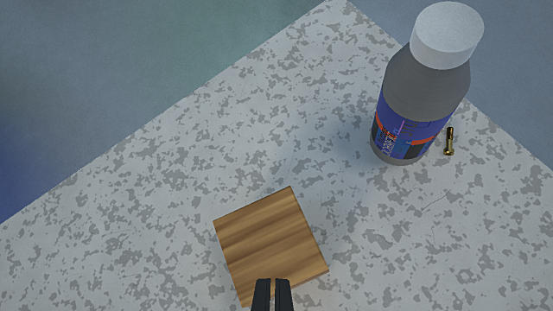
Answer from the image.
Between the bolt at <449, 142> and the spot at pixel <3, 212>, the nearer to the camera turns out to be the bolt at <449, 142>.
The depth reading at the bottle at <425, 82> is seventeen centimetres.
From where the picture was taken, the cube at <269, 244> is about twenty-one centimetres away.
